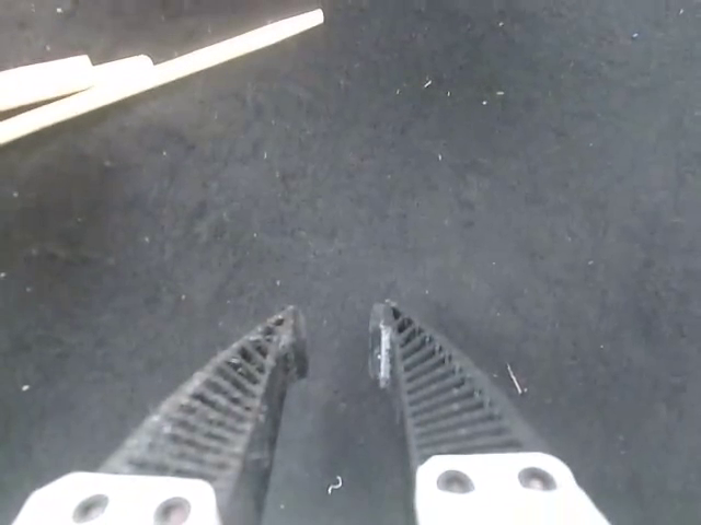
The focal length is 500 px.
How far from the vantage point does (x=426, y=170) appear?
169 mm

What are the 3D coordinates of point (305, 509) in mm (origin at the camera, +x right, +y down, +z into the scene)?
(-11, 71, 140)

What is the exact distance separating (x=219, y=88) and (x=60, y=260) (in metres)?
0.075

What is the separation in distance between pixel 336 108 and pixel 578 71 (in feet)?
0.304

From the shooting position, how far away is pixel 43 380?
0.141m

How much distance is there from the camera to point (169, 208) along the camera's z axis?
15.7cm

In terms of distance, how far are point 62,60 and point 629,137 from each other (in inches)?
7.79

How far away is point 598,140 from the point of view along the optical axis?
179 millimetres

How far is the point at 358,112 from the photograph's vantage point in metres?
0.172

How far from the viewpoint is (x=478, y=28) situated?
0.186 meters

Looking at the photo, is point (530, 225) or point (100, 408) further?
point (530, 225)

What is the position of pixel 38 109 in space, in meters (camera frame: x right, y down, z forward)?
(-0.097, -0.047, 0.159)

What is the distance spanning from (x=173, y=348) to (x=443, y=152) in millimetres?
108

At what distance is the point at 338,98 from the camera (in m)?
0.172

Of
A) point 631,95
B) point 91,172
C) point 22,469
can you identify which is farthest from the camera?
point 631,95

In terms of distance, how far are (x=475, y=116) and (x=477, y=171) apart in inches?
0.82

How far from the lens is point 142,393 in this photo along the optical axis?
0.143 metres

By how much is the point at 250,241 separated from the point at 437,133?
0.245 ft

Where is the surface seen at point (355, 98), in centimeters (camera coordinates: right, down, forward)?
(0.4, -5.5, 17.3)

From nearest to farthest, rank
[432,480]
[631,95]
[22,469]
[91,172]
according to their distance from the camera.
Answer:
[432,480] < [22,469] < [91,172] < [631,95]

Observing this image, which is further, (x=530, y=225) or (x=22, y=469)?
(x=530, y=225)

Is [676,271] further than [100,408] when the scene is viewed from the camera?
Yes

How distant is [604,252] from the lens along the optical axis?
6.65 inches
